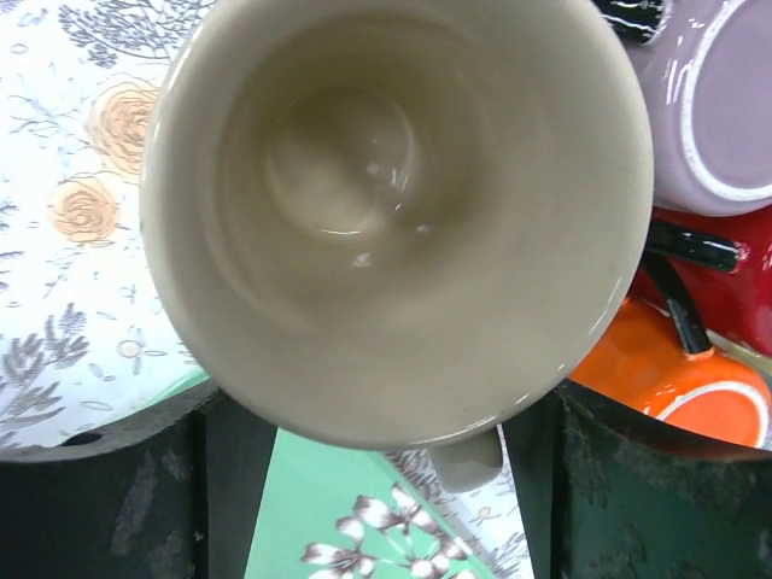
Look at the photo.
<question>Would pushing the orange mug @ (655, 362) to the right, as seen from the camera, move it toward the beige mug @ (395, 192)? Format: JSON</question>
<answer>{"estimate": "no"}</answer>
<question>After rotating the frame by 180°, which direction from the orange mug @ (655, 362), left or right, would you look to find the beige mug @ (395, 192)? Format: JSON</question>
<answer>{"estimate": "right"}</answer>
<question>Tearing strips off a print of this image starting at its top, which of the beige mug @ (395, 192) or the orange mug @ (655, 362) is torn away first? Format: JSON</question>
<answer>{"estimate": "the beige mug"}</answer>
